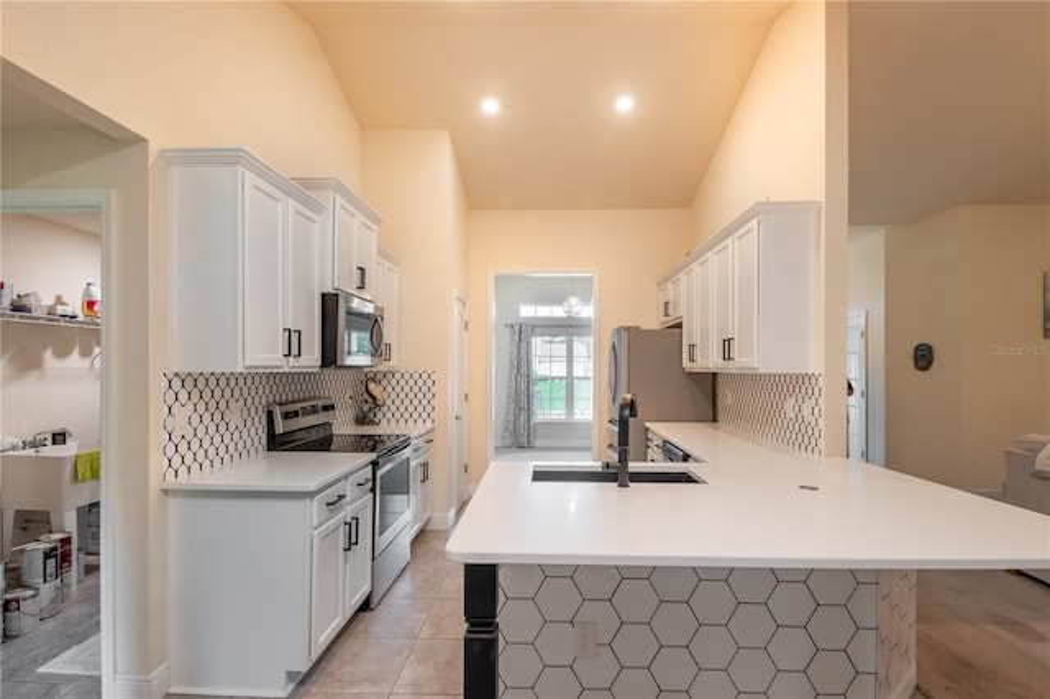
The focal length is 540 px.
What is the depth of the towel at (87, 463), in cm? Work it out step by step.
Opposite edges: (88, 450), (88, 482)
True size ≈ 19.6 cm
Apparent size = 482 - 450 = 32 px
Depth = focal length * true size / apparent size = 540 * 19.6 / 32 = 330.8 cm
